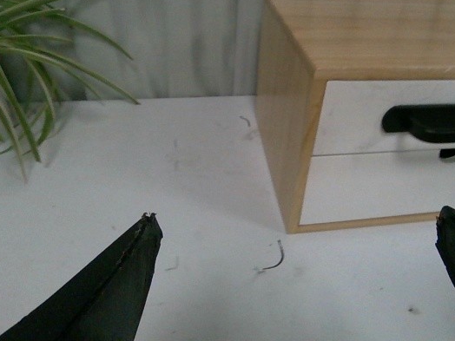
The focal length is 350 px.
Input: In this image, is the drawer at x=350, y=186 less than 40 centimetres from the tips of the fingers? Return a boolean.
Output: true
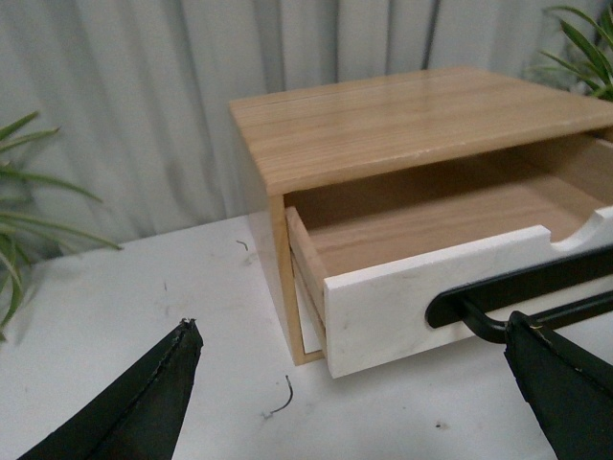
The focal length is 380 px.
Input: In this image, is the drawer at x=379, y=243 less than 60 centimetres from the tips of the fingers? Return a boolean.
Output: true
